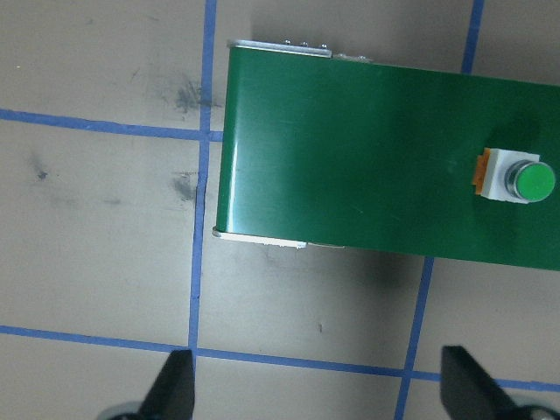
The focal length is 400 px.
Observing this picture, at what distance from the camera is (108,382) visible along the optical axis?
1.509 ft

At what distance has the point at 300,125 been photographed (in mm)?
324

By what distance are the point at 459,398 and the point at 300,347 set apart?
33.1cm

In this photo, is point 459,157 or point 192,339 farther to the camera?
point 192,339

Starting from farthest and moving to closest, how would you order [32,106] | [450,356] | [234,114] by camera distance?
[32,106]
[234,114]
[450,356]

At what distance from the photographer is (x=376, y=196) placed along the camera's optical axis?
13.15 inches

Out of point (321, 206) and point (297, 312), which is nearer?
point (321, 206)

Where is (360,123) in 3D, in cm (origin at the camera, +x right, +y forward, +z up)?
(6.0, 32.3, 6.7)

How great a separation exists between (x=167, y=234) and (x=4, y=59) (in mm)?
228

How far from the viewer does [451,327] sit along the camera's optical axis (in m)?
0.434

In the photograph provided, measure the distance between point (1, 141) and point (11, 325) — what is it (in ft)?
0.670

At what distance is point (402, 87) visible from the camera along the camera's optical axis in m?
0.316

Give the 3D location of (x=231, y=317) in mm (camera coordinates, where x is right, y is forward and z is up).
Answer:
(-58, 438, -119)

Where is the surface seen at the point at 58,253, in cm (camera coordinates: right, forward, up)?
(-24.0, 42.7, -4.8)

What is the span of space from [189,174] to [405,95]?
21.7cm

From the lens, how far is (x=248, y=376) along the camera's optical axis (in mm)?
454

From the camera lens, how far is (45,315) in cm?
44.4

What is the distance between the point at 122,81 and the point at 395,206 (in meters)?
0.279

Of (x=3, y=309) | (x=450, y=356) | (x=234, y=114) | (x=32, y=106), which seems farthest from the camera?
(x=3, y=309)

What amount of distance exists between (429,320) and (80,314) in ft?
1.243

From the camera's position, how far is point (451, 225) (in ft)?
1.106

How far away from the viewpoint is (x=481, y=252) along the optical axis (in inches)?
13.40
